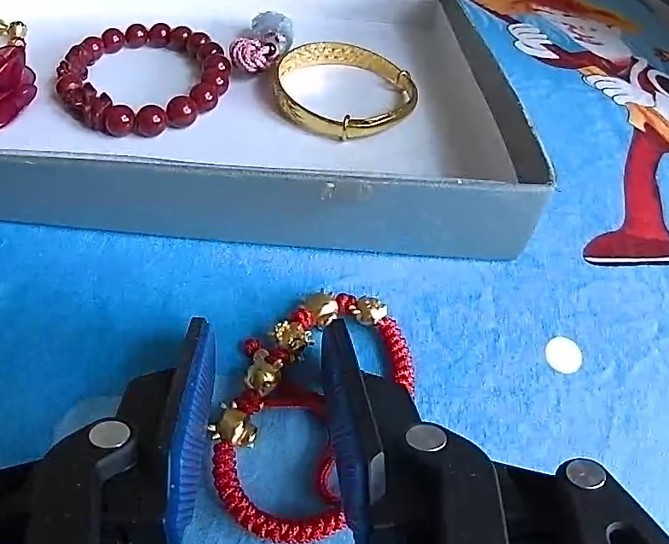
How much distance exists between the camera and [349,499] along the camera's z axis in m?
0.08

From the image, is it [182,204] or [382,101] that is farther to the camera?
[382,101]

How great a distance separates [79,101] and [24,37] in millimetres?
93

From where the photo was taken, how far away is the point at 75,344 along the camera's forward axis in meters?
0.13

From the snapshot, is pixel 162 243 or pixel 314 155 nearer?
pixel 162 243

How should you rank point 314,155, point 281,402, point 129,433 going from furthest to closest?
1. point 314,155
2. point 281,402
3. point 129,433

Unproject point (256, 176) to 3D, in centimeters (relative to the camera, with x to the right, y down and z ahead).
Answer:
(-2.0, -2.5, 13.6)

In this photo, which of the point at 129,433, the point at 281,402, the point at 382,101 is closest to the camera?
the point at 129,433

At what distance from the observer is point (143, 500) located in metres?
0.07

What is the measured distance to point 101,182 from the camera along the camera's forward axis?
0.447ft

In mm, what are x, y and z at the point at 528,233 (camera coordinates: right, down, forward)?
(61, -11, 156)

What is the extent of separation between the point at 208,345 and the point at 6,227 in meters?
0.09

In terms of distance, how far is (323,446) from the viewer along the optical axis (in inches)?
4.83

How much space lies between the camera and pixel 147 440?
78 millimetres

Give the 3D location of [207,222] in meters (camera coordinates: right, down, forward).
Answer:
(-0.037, -0.014, 0.151)

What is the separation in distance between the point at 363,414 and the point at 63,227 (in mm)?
118

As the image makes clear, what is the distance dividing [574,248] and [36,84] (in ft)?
0.76

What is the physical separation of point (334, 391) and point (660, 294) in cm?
13.8

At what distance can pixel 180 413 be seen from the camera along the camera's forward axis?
84 mm

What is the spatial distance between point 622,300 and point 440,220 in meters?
0.08

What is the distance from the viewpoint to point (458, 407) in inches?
5.25

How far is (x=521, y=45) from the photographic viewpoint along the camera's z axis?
0.29m
